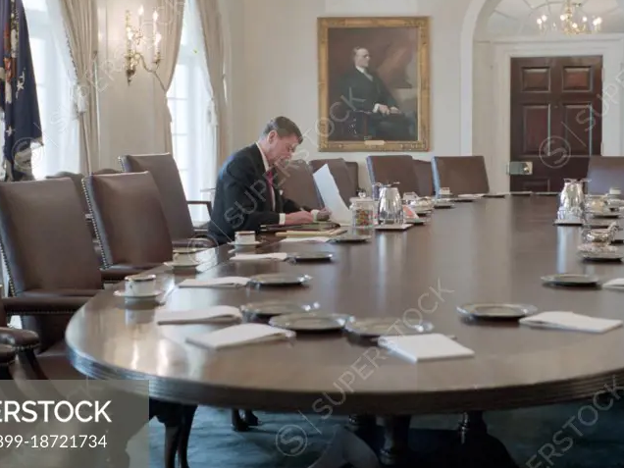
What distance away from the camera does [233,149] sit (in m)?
9.39

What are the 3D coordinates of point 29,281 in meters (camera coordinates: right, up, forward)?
(-0.92, -0.15, 3.06)

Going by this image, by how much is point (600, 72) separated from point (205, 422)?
23.9 ft

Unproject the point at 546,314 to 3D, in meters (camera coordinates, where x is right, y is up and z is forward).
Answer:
(0.54, -0.18, 2.07)

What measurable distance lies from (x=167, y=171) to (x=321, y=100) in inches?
186

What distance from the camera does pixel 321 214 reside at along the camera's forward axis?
14.7 ft

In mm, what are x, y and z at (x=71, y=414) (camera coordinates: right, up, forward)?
(-613, -460, 2386)

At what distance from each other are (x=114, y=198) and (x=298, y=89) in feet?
20.3

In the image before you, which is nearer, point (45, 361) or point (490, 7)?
point (45, 361)

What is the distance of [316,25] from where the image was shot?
31.4 ft

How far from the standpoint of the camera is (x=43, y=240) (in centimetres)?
317

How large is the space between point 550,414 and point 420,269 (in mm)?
1500

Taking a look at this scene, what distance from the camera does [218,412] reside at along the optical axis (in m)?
4.14

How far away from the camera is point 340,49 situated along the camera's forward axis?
9.53 metres

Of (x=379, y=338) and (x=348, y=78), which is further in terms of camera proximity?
(x=348, y=78)

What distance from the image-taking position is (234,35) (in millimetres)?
9344

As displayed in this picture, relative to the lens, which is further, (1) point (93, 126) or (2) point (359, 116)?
(2) point (359, 116)

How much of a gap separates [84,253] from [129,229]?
42cm

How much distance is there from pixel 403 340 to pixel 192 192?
7.31 metres

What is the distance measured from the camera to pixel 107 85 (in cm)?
688

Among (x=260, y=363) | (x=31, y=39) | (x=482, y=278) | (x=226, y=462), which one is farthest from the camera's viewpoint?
(x=31, y=39)

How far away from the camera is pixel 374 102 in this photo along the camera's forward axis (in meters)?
9.57

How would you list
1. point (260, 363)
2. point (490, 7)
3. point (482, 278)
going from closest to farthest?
point (260, 363) < point (482, 278) < point (490, 7)
